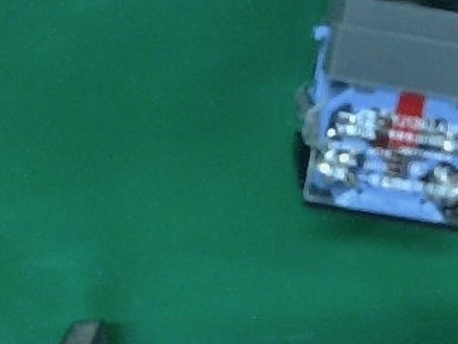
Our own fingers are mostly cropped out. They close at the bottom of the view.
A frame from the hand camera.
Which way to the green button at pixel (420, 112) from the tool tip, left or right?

right

